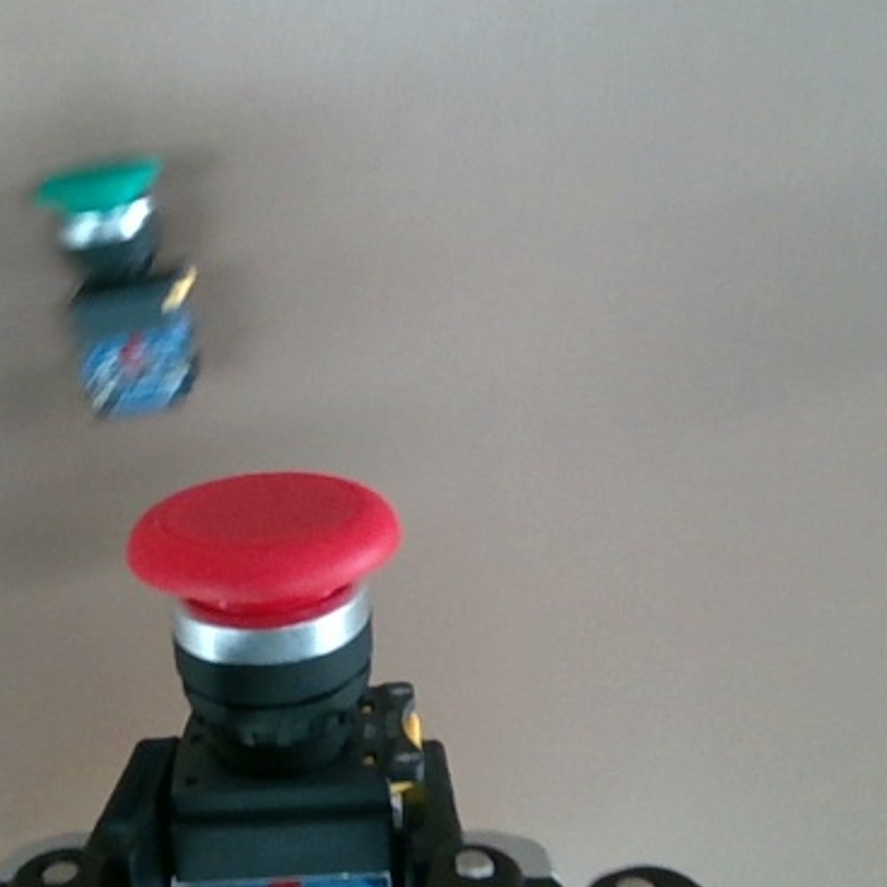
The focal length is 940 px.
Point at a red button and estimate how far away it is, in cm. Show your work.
Location: (266, 550)
Edges: (128, 549), (394, 549)
Size in the image = 394 - 128 = 266 px
True size ≈ 3.9 cm
Distance = focal length · true size / size in the image = 940 · 3.9 / 266 = 13.8 cm
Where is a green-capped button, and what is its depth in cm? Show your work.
Location: (112, 184)
Edges: (36, 196), (153, 181)
Size in the image = √((153 - 36)² + (196 - 181)²) = 118 px
True size ≈ 3.7 cm
Distance = focal length · true size / size in the image = 940 · 3.7 / 118 = 29.5 cm
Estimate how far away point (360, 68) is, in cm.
30.7
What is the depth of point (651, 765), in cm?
43.3
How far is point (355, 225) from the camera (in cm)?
32.6
